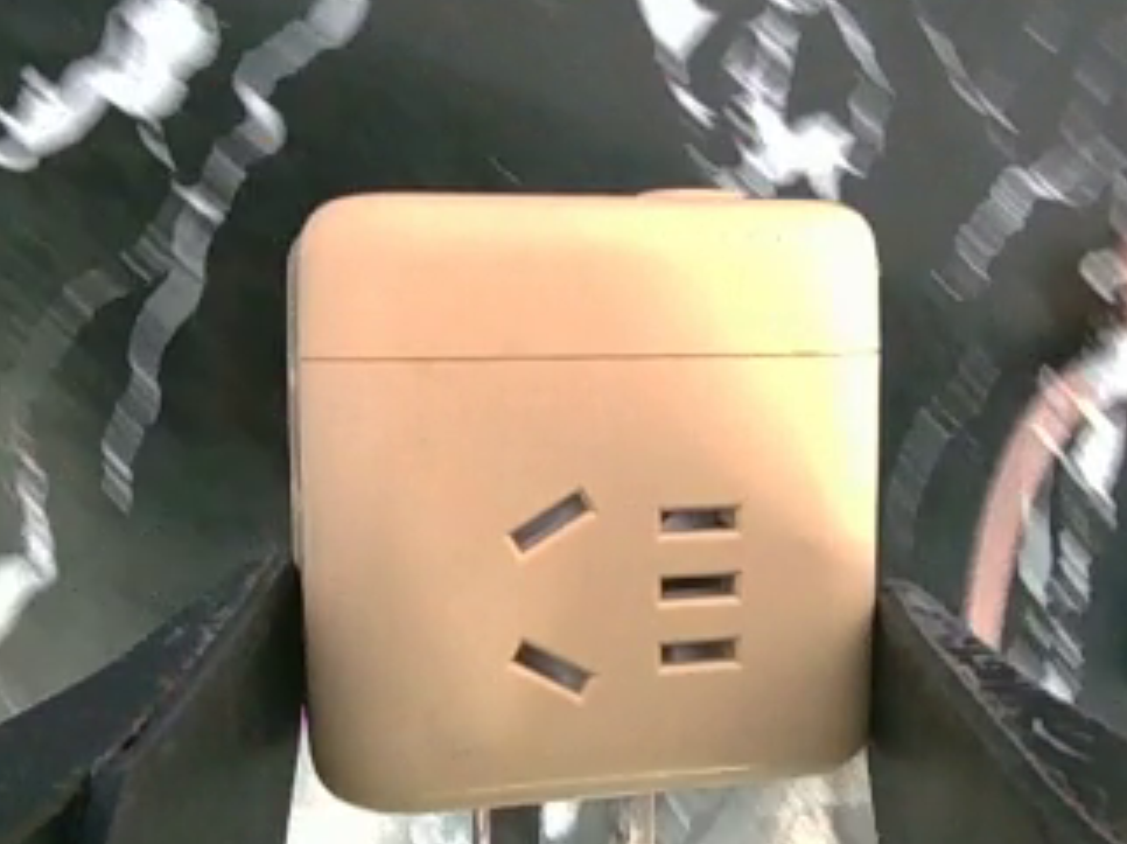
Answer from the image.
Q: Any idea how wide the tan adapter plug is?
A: 55 mm.
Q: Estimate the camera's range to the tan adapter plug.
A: 124 mm.
